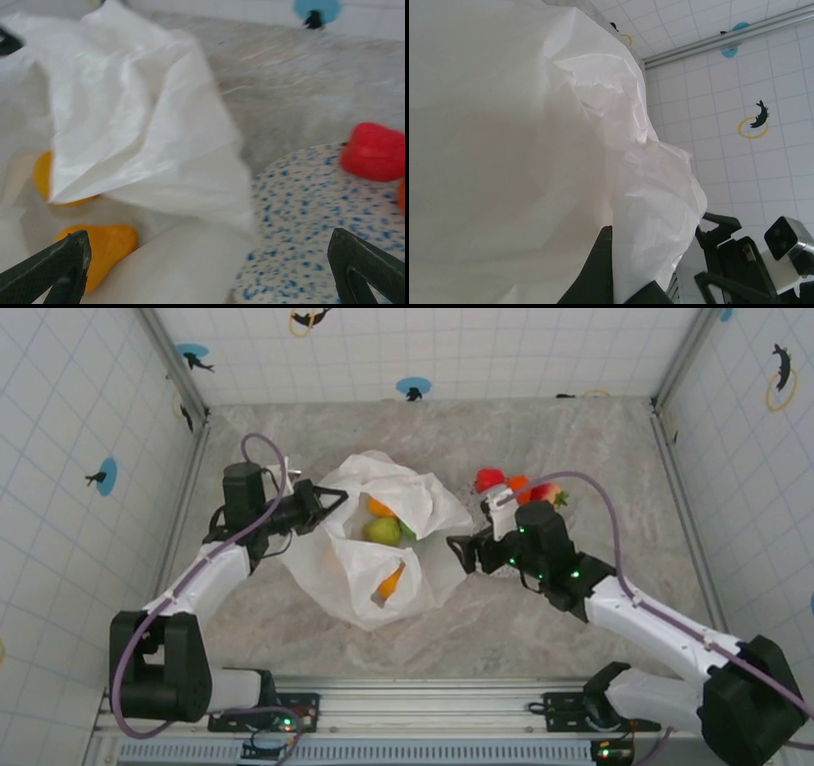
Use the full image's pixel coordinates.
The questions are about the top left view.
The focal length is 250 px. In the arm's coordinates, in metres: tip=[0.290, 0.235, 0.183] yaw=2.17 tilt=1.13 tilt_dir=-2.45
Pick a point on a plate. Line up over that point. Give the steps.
Plate: pixel (297, 209)
Where the gripper would land: (245, 303)
Gap right in the picture ≈ 0.065 m
Gap up in the picture ≈ 0.086 m
Picture right, in the arm's axes = (cos(yaw), sin(yaw)) = (cos(2.17), sin(2.17)) = (-0.564, 0.826)
Picture up, in the arm's axes = (-sin(yaw), cos(yaw)) = (-0.826, -0.564)
Move = gap right × picture right + gap up × picture up = 0.065 × (-0.564, 0.826) + 0.086 × (-0.826, -0.564) = (-0.108, 0.005) m
New position = tip + move = (0.290, 0.235) + (-0.108, 0.005) = (0.182, 0.240) m
Length of the move = √((-0.108)² + 0.005²) = 0.108 m
Lined up before moving (within 0.02 m)? 0.108 ≥ 0.02, so no
